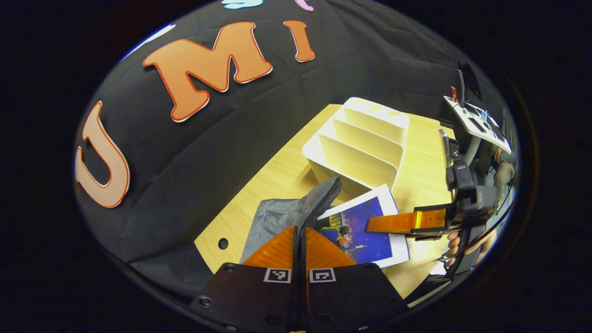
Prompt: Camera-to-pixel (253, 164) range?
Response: I'd say 60.6 centimetres.

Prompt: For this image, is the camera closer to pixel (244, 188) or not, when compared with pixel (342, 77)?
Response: Yes

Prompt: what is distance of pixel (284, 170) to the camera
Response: It's roughly 61.1 centimetres from the lens.

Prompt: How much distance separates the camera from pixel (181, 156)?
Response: Somewhere near 33.3 centimetres.

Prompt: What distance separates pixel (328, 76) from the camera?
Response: That's 70.9 centimetres.

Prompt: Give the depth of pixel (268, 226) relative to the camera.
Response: I'd say 41.9 centimetres.

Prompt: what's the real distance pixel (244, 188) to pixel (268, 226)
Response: They're about 25.0 centimetres apart.

